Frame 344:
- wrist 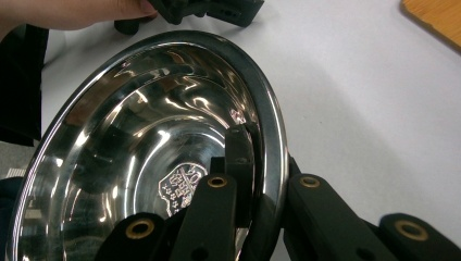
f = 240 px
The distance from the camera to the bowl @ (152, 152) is 13.4 cm.
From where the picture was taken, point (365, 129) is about 13.6 cm away.
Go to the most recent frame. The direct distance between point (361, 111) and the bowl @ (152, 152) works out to 12.4 cm.
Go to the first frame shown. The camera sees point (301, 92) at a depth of 15.8 cm.
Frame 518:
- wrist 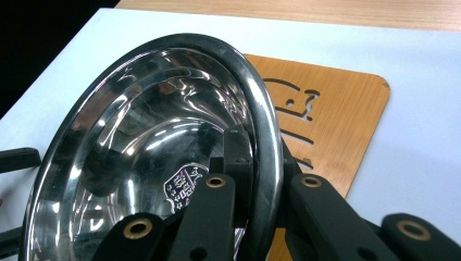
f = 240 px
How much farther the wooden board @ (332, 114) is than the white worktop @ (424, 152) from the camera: 2.6 cm.
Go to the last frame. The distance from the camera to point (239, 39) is 22.6 cm.
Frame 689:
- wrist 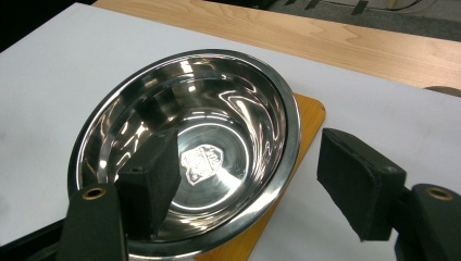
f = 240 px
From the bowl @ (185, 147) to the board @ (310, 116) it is 9.8 cm.
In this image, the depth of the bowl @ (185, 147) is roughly 18.4 cm.
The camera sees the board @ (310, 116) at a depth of 17.9 cm.
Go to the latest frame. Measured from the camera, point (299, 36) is 27.4 cm away.
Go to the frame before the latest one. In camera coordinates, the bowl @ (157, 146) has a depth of 16.7 cm.
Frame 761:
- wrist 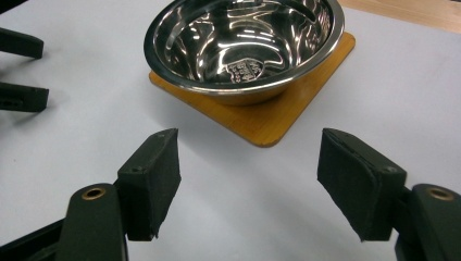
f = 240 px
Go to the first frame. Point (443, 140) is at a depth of 12.1 cm.
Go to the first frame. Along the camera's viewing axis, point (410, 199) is 11.7 cm out.
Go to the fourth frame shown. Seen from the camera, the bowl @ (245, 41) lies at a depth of 21.3 cm.
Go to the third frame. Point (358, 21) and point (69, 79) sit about 142.7 cm from each other.
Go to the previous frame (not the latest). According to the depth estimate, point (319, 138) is 17.2 cm from the camera.
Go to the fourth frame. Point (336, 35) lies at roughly 14.1 cm from the camera.
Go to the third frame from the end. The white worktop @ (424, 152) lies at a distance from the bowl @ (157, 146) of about 16.0 cm.
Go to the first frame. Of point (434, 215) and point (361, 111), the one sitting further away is point (361, 111).
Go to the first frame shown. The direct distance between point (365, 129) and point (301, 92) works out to 4.6 cm.
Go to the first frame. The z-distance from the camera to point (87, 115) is 12.7 cm.
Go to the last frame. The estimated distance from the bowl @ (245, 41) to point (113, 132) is 13.8 cm.
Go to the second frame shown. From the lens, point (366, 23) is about 20.5 cm away.
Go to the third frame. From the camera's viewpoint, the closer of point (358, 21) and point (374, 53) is point (374, 53).
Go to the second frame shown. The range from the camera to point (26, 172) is 27.0 cm.
